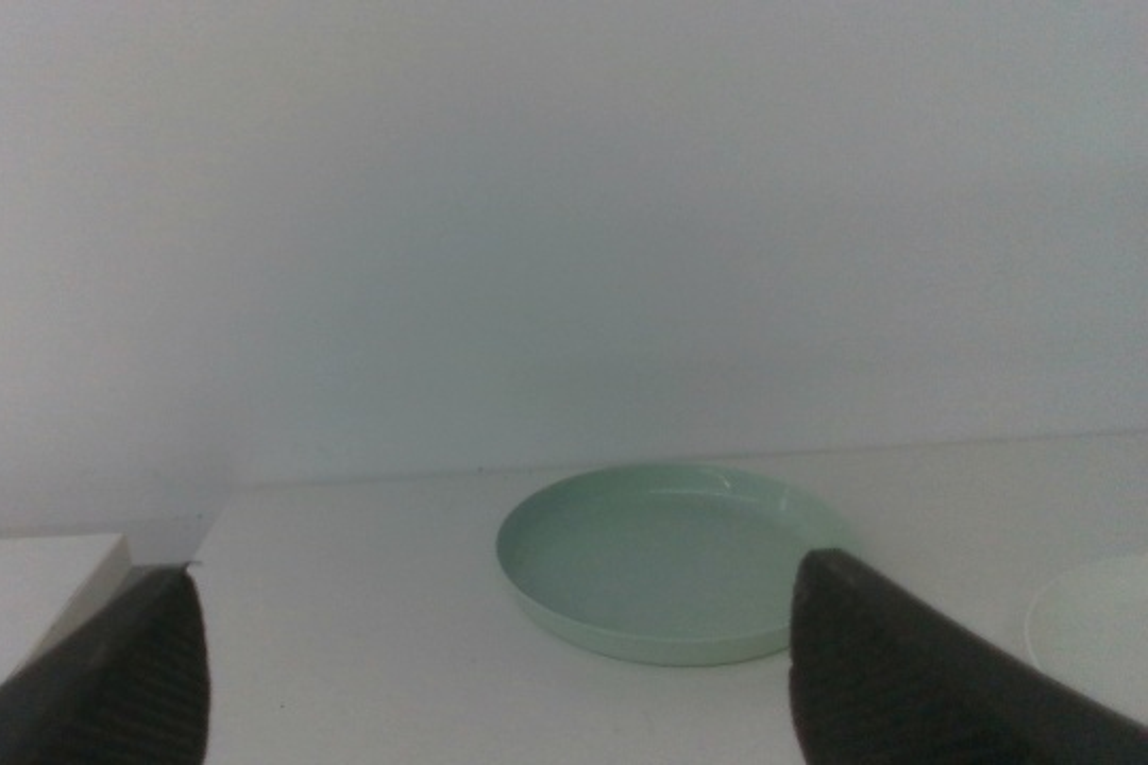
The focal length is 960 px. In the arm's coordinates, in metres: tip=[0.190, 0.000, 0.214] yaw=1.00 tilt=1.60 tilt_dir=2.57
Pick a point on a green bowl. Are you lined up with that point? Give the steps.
Green bowl: at (670, 562)
Where the gripper would land if lowered straight down: below the picture
Gap right in the picture: about 0.090 m
Gap up in the picture: about 0.348 m
Picture right, in the arm's axes = (cos(yaw), sin(yaw)) = (cos(1.00), sin(1.00)) = (0.540, 0.841)
Picture up, in the arm's axes = (-sin(yaw), cos(yaw)) = (-0.841, 0.540)
Move = gap right * picture right + gap up * picture up = 0.090 * (0.540, 0.841) + 0.348 * (-0.841, 0.540) = (-0.244, 0.264) m
Target = tip + move = (0.190, 0.000) + (-0.244, 0.264) = (-0.054, 0.264) m
Length of the move = sqrt((-0.244)^2 + 0.264^2) = 0.359 m
Lined up (within 0.02 m)? 0.359 >= 0.02, so no
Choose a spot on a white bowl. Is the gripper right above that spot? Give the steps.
White bowl: at (1106, 619)
Where the gripper would land if lowered straight down: below the picture
Gap right in the picture: about 0.270 m
Gap up in the picture: about 0.266 m
Picture right, in the arm's axes = (cos(yaw), sin(yaw)) = (cos(1.00), sin(1.00)) = (0.540, 0.841)
Picture up, in the arm's axes = (-sin(yaw), cos(yaw)) = (-0.841, 0.540)
Move = gap right * picture right + gap up * picture up = 0.270 * (0.540, 0.841) + 0.266 * (-0.841, 0.540) = (-0.078, 0.371) m
Target = tip + move = (0.190, 0.000) + (-0.078, 0.371) = (0.112, 0.371) m
Length of the move = sqrt((-0.078)^2 + 0.371^2) = 0.379 m
Lined up (within 0.02 m)? 0.379 >= 0.02, so no
